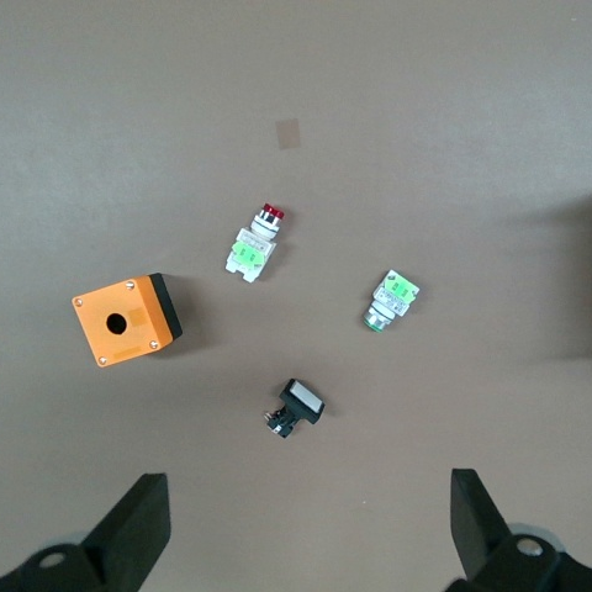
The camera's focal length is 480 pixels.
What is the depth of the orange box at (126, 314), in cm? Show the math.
True size ≈ 7.6 cm
Edges: (116, 284), (140, 355)
Apparent size = sqrt((140 - 116)^2 + (355 - 284)^2) = 75 px
Depth = focal length * true size / apparent size = 480 * 7.6 / 75 = 48.6 cm
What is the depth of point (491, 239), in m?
0.519
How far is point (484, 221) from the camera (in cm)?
51.6
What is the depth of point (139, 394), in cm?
56.3
